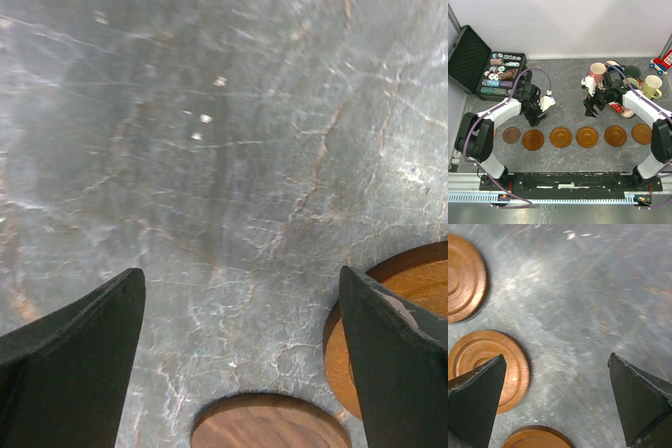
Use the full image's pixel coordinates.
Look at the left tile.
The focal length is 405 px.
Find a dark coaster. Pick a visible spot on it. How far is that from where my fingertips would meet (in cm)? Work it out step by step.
Where the fingertips would meet: pixel (239, 275), depth ~ 14.9 cm
Dark coaster: pixel (268, 425), depth ~ 21.1 cm
Forward = object depth - fingertip depth = 21.1 - 14.9 = 6.2 cm
Right of the fingertips ~ 1.4 cm
Down from the fingertips ~ 8.7 cm
Distance = sqrt(forward**2 + right**2 + down**2) = sqrt(6.2**2 + 1.4**2 + 8.7**2) = 10.8 cm
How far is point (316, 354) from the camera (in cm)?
19.0
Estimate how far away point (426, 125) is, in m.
0.13
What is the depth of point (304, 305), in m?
0.18
